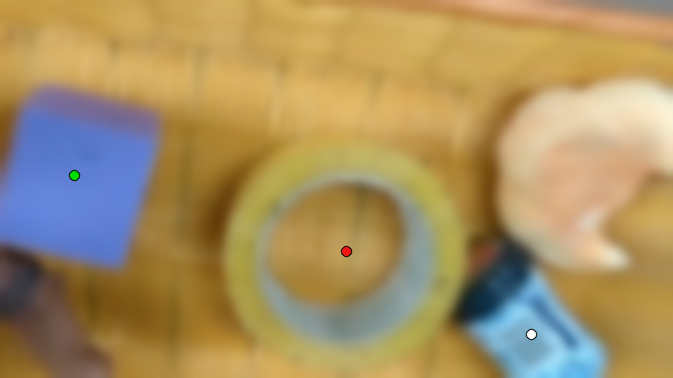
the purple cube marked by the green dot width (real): 60mm
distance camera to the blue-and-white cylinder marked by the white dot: 376mm
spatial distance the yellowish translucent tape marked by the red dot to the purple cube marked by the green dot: 152mm
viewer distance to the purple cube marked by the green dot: 336mm
